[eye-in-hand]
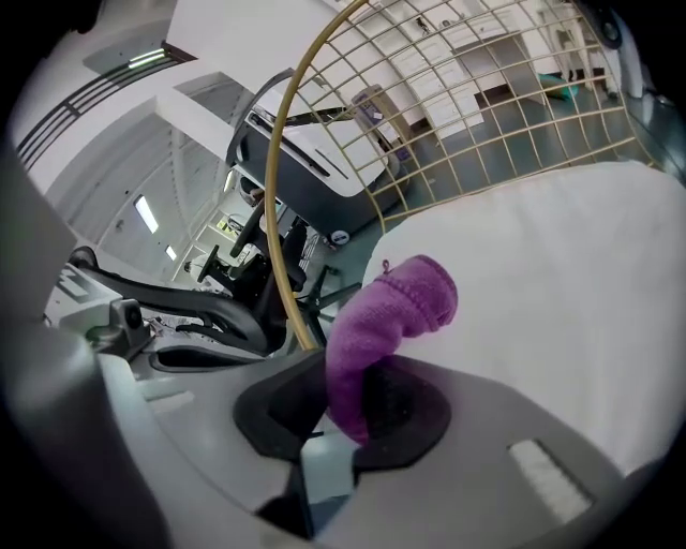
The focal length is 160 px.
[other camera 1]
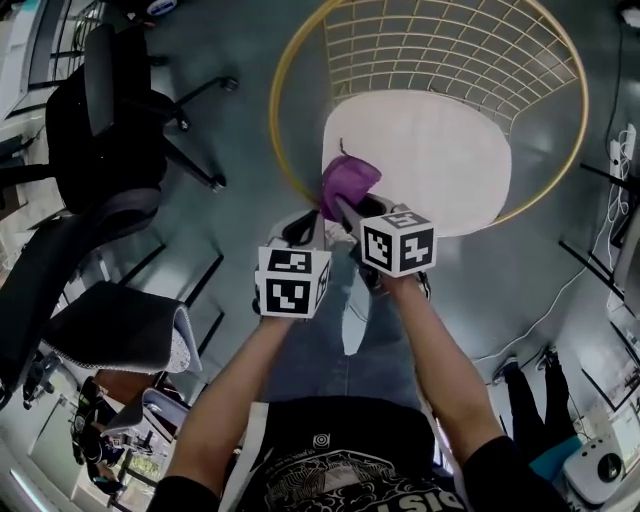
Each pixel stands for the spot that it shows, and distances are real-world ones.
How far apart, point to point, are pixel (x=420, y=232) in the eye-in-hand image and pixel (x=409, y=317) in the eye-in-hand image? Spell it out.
One hundred thirty-three millimetres.
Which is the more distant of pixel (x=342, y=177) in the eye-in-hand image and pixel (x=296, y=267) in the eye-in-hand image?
Pixel (x=342, y=177) in the eye-in-hand image.
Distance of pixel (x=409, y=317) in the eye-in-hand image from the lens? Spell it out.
Seventy-seven millimetres.
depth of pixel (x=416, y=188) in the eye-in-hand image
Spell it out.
Nine hundred twenty-nine millimetres.
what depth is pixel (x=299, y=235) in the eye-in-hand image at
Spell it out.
Six hundred sixty-nine millimetres.
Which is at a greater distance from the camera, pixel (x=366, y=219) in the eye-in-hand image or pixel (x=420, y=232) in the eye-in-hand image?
Pixel (x=366, y=219) in the eye-in-hand image.
